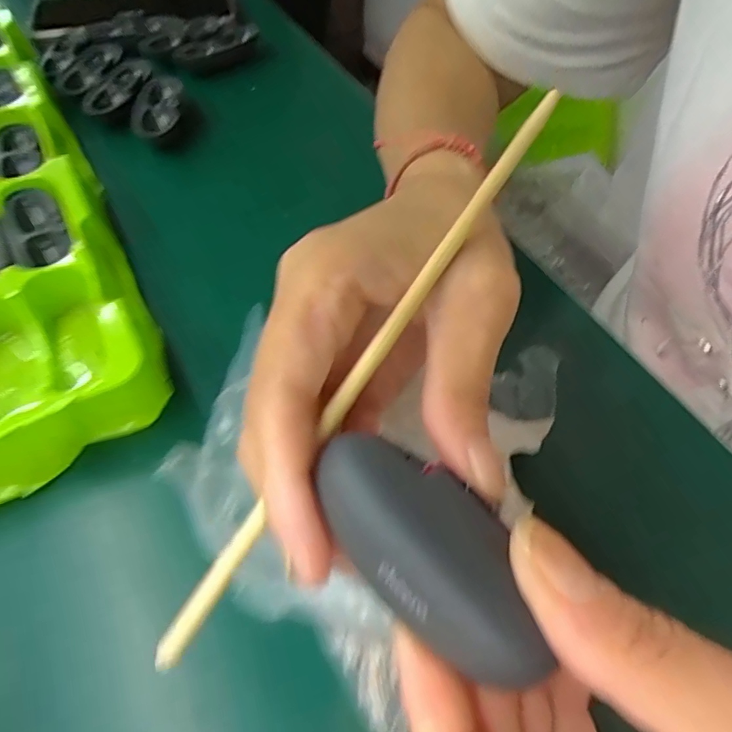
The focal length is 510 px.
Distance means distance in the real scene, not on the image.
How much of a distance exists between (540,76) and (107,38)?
0.316m

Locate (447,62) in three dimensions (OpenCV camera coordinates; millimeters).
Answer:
(45, -167, 280)

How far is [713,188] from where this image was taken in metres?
0.197

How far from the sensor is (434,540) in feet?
0.357

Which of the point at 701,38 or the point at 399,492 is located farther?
the point at 701,38

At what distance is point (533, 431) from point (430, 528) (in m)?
0.099

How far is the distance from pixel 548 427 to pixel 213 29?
39.1cm

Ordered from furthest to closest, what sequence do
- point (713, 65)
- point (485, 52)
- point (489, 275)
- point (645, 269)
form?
point (485, 52)
point (645, 269)
point (713, 65)
point (489, 275)

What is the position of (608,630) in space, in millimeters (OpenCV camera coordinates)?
(46, 50, 97)

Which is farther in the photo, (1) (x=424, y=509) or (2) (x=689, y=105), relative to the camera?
(2) (x=689, y=105)

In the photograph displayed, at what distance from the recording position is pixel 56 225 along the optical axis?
0.247 meters

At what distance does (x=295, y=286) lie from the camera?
0.135 meters

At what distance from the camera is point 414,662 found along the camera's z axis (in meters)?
0.107

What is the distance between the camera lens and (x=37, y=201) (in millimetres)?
258

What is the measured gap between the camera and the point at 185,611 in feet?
0.404

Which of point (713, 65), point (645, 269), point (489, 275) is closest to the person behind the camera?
point (489, 275)

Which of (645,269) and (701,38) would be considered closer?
(701,38)

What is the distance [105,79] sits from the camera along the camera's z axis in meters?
0.343

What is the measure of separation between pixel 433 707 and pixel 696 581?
0.671ft

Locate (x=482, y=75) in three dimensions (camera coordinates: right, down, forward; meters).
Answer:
(0.065, -0.163, 0.285)

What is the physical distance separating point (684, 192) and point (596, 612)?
0.184 meters

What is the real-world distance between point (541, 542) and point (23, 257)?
0.848 feet

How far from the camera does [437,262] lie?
0.471 ft
